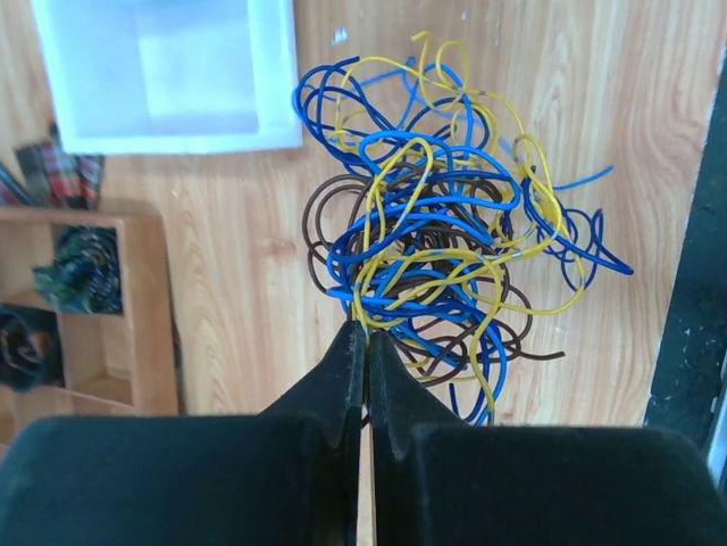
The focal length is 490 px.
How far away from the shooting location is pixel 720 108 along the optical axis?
262 mm

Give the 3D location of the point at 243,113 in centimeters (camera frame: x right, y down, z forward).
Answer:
(-9.4, -12.5, 38.6)

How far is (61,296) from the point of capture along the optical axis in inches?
16.82

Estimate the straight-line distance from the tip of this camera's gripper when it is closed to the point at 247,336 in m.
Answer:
0.327

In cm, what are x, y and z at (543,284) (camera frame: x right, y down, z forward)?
(12.0, 0.8, 32.5)

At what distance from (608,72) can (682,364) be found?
0.622 feet

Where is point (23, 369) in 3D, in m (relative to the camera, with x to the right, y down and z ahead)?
(-0.333, 0.094, 0.479)

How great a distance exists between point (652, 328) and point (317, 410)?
0.949 feet

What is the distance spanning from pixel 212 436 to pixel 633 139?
30.9 centimetres

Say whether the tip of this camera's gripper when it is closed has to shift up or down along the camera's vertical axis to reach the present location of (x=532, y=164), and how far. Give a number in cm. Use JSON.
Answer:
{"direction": "up", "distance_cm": 8.6}

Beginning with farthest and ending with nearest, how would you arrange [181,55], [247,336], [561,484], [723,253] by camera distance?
[247,336] > [181,55] > [723,253] > [561,484]

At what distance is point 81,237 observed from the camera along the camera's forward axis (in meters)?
0.437

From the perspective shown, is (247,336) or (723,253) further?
(247,336)

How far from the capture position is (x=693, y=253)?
29.0 cm

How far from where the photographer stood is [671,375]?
31.4cm

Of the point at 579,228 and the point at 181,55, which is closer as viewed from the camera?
the point at 579,228

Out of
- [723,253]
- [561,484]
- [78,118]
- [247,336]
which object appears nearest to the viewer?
[561,484]

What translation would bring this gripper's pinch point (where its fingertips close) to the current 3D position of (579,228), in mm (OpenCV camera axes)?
(134, -48, 156)

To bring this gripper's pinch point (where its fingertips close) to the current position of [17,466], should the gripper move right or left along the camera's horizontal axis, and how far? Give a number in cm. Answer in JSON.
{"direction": "left", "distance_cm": 2.5}

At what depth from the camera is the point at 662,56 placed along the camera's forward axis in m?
0.262

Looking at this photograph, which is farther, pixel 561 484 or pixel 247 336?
pixel 247 336

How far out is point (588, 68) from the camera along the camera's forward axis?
27.9cm

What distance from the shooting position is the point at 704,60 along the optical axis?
255mm

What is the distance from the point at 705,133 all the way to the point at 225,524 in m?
0.318

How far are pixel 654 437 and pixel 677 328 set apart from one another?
32.8 centimetres

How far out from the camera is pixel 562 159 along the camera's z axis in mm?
298

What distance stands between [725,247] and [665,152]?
0.228 feet
